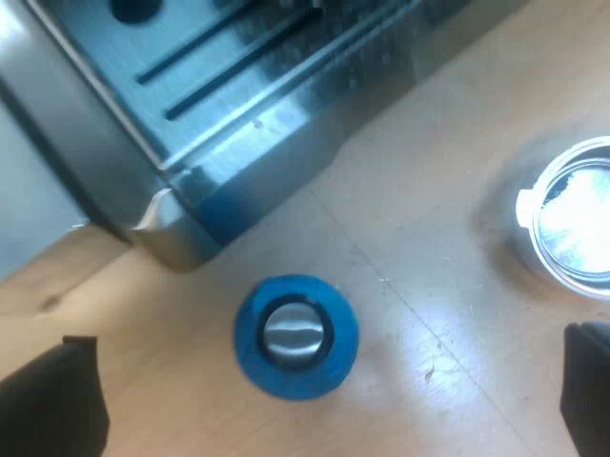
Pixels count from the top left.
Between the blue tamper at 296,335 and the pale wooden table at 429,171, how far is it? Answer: 91 millimeters
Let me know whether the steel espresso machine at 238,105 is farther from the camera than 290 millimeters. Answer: no
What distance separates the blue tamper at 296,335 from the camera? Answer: 230 millimeters
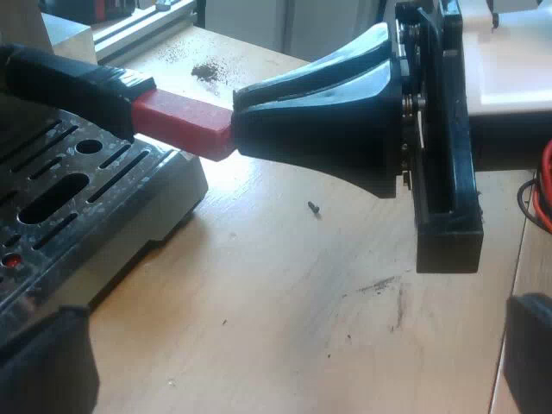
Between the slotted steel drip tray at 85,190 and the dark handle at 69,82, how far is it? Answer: 111 millimeters
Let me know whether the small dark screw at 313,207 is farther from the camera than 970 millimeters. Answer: no
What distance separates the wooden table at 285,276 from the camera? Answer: 391 millimeters
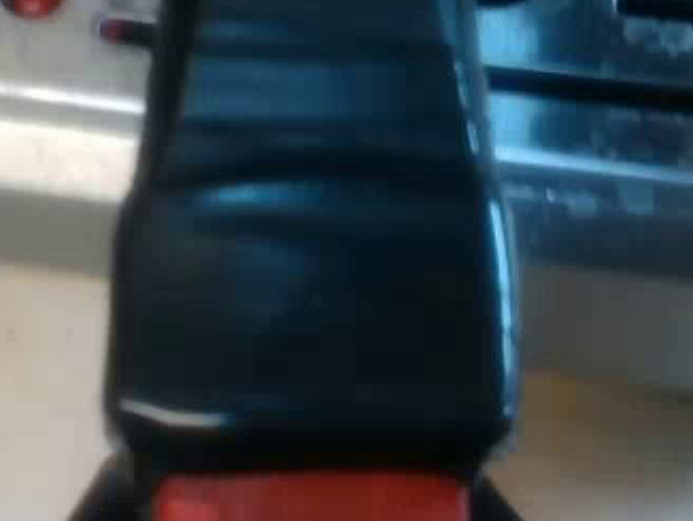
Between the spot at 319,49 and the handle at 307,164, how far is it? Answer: 10 millimeters
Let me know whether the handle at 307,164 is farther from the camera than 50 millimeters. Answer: yes
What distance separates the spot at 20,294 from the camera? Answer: 257 millimeters
